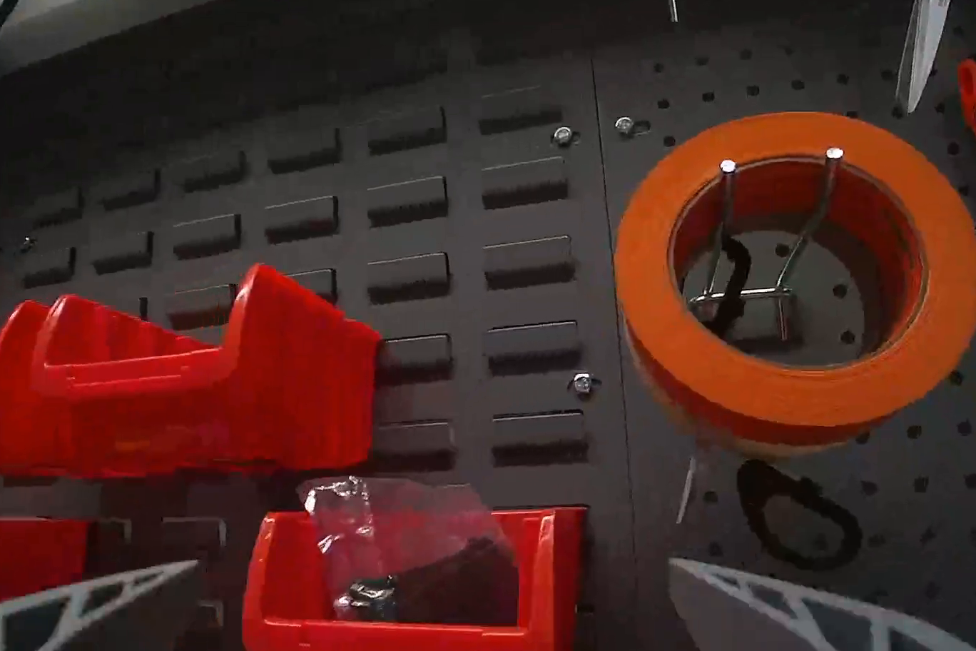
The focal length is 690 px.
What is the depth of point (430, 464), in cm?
39.0
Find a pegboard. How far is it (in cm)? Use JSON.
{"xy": [424, 195], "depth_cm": 42.1}
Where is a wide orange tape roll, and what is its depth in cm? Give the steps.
Pixel: (894, 200)
Endpoints: (626, 323), (974, 232)
Size in pixels = √((974 - 626)² + (323 - 232)²) = 360 px
Physical size ≈ 11.5 cm
Depth = focal length × physical size / size in pixels = 690 × 11.5 / 360 = 22.0 cm
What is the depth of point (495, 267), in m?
0.40
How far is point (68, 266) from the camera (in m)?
0.50
